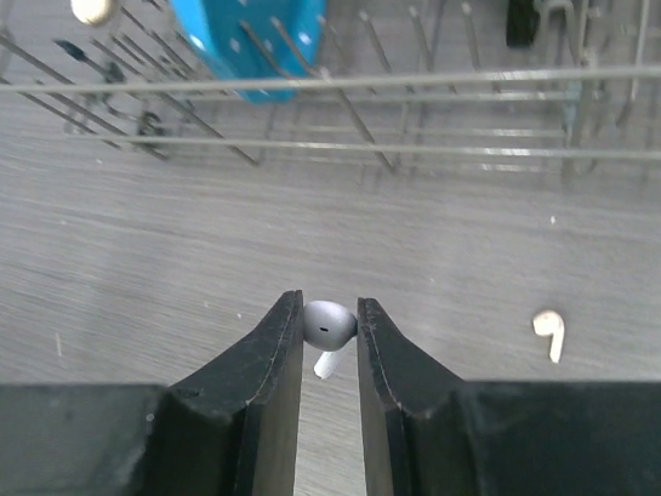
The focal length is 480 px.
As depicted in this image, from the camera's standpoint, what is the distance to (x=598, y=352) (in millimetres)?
290

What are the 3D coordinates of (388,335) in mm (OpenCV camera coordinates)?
(13, 20, 108)

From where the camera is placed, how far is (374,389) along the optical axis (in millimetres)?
81

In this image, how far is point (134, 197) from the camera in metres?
0.457

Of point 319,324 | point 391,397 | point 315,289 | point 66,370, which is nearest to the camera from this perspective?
point 391,397

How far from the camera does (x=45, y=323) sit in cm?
46.1

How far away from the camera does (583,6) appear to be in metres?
0.308

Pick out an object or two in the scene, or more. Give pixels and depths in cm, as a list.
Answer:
- desk [130, 243]: 44.6 cm

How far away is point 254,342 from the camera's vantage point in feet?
0.341

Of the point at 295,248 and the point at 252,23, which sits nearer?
the point at 252,23

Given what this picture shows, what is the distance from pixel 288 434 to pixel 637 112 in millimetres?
321

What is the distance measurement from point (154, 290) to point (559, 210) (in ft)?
1.098

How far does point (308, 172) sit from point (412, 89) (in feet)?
0.345

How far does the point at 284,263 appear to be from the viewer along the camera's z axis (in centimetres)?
38.3

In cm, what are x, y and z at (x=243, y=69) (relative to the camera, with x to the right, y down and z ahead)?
(-5.0, -10.2, 27.3)

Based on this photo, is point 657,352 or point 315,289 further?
point 315,289

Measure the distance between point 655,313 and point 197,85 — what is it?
0.295 m

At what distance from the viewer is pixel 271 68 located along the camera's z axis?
31.5 centimetres
